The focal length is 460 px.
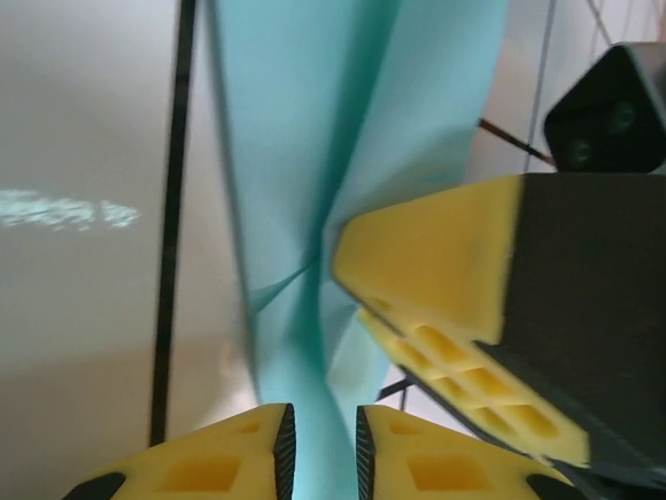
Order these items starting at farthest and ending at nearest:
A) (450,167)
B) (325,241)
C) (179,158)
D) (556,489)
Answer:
(450,167) > (325,241) > (179,158) > (556,489)

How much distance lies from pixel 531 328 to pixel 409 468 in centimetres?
3.1

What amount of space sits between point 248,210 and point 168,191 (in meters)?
0.02

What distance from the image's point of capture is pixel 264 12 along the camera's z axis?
0.302 ft

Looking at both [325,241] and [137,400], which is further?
[325,241]

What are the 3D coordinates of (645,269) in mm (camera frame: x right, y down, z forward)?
(57, 4, 84)

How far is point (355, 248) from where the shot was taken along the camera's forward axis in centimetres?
10.3

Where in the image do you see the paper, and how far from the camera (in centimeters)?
(322, 154), 11.1 centimeters

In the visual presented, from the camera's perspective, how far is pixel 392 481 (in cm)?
6.2

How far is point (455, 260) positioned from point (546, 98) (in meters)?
0.20

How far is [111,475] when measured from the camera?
0.06m

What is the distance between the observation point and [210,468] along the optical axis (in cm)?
7.0

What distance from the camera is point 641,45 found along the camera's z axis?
5.23 inches

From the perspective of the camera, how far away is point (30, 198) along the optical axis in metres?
0.06

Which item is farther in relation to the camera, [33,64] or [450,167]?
[450,167]

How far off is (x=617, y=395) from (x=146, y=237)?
8.4 centimetres

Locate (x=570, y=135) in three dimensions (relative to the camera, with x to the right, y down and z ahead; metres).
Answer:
(0.081, -0.039, 0.157)

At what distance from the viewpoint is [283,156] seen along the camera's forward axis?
0.10 meters
